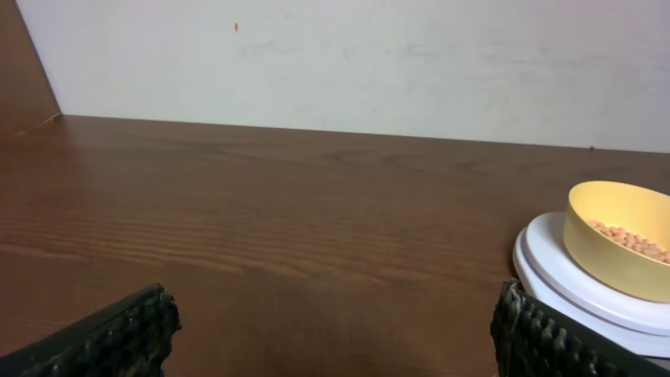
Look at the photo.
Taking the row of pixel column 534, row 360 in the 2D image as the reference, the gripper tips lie above it.
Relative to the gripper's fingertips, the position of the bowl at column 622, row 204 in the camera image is higher.
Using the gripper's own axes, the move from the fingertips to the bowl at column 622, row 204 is 10.8 inches right, 3.3 inches down and 8.4 inches forward.
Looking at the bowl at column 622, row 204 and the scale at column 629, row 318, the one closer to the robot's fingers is the scale.
